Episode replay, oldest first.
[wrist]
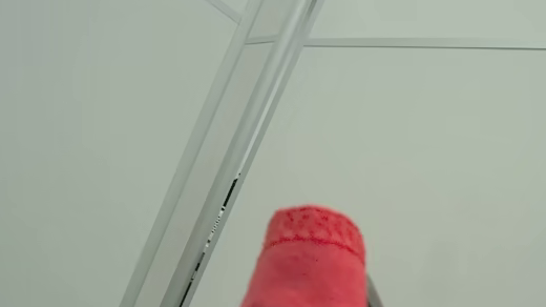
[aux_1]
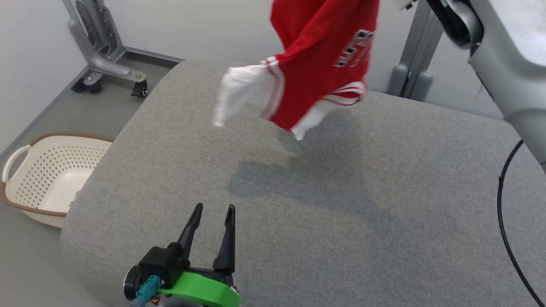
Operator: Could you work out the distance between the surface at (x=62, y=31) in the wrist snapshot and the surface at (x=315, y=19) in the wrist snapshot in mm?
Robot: Estimated: 370 mm.
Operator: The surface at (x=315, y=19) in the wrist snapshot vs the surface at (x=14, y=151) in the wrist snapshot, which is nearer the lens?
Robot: The surface at (x=14, y=151) in the wrist snapshot, by the look of it.
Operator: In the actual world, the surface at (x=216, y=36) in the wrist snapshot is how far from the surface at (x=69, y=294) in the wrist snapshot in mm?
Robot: It's about 456 mm.
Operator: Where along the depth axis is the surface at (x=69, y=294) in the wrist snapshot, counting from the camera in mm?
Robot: Close to 780 mm.
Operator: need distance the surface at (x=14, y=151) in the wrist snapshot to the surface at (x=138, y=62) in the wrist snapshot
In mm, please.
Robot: Around 211 mm.
